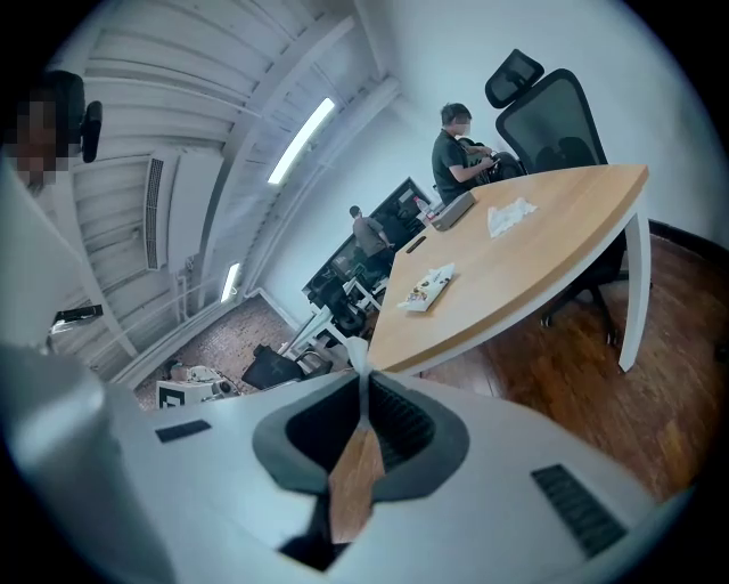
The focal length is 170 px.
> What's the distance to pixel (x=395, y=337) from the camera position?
Depth: 42.8 centimetres.
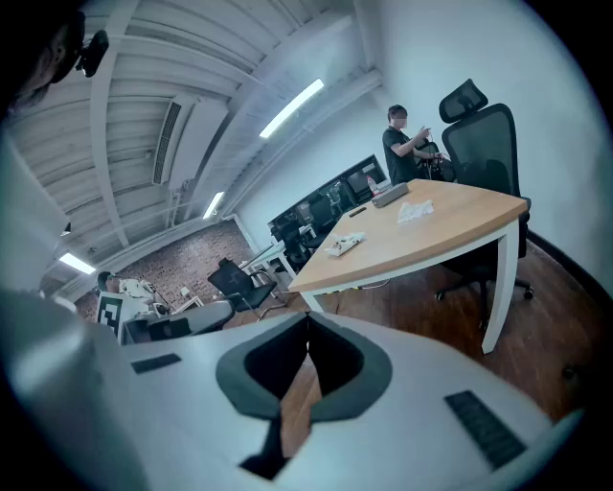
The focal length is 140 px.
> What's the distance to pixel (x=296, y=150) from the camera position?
Depth: 324.0 centimetres.
